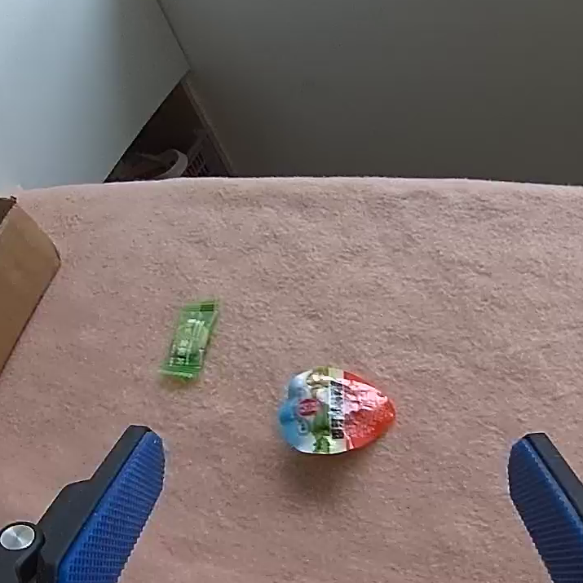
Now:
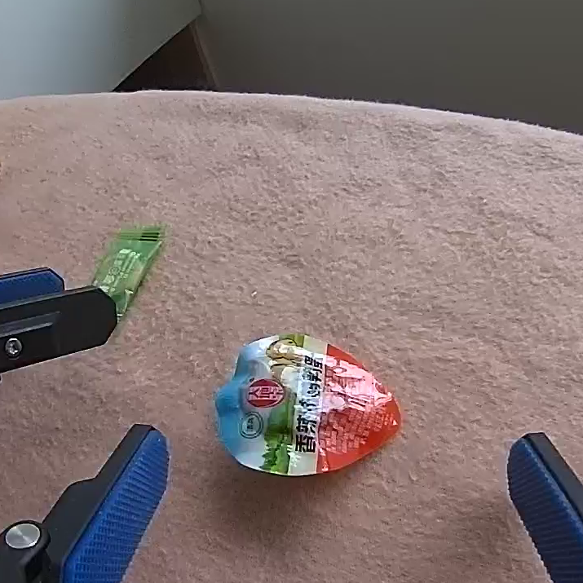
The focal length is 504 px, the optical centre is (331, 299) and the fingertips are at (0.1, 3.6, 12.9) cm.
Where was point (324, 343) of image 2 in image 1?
[342, 370]
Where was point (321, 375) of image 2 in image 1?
[341, 391]
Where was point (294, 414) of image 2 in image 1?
[328, 417]
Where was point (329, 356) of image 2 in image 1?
[345, 379]
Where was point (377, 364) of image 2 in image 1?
[377, 379]
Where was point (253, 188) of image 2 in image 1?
[276, 262]
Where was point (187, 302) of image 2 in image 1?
[245, 353]
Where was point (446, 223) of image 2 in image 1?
[414, 273]
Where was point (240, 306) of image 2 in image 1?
[281, 351]
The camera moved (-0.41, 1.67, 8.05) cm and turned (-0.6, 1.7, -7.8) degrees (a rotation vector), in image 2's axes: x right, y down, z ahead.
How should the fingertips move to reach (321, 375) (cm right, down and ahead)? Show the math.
Match in image 1: (341, 391)
Lens distortion: too large to triangulate
Depth ≈ 13.1 cm
Right of the camera = (x − centre x) × depth ÷ focal length = (321 − 331) × 13.1 ÷ 504 = -0.3 cm
Down from the camera = (y − centre y) × depth ÷ focal length = (375 − 299) × 13.1 ÷ 504 = 2.0 cm
Offset = (right, down, depth) − fingertips = (-0.3, 2.0, 13.1) − (0.1, 3.6, 12.9) = (-0.4, -1.6, 0.2) cm
Would closing now pinch that exact spot? maybe
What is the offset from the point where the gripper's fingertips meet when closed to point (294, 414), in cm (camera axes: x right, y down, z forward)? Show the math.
Match in image 1: (328, 417)
Lens distortion: small
Without the rotation = (328, 417) rotated by (0.6, -1.7, 7.8) degrees = (297, 409)
Parallax in y = 409 − 414 = -5 px, too small to triangulate
Depth ≈ 12.2 cm
Right of the camera = (x − centre x) × depth ÷ focal length = (294 − 331) × 12.2 ÷ 504 = -0.9 cm
Down from the camera = (y − centre y) × depth ÷ focal length = (414 − 299) × 12.2 ÷ 504 = 2.8 cm
Offset = (right, down, depth) − fingertips = (-0.9, 2.8, 12.2) − (0.1, 3.6, 12.9) = (-1.0, -0.8, -0.7) cm
Would closing now pinch that exact spot? yes
